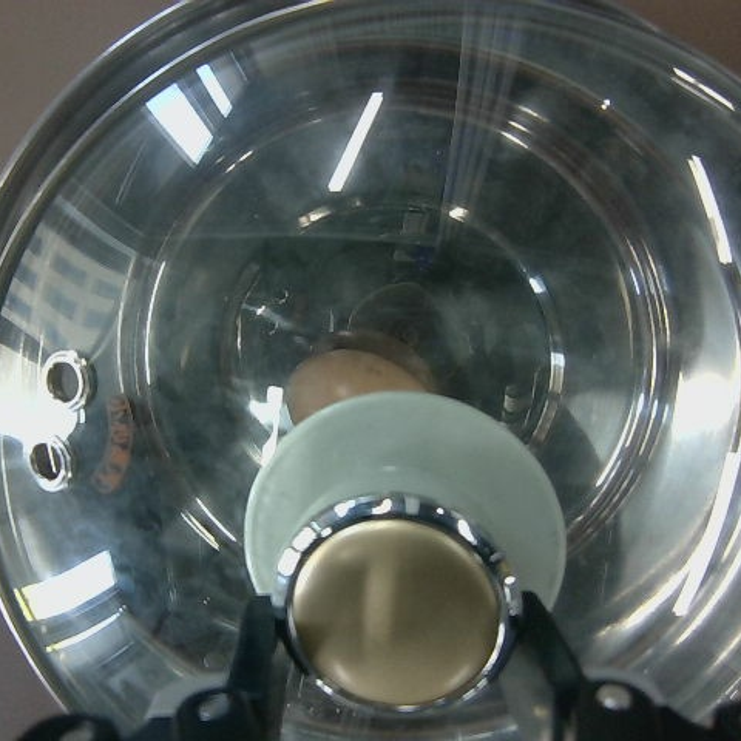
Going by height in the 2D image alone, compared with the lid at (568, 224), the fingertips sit lower.
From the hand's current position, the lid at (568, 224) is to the right.
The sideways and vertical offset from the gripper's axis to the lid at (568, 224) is 2.6 inches to the right and 3.9 inches up.
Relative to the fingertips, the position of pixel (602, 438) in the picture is higher.
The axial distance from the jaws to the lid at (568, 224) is 3.5 inches.
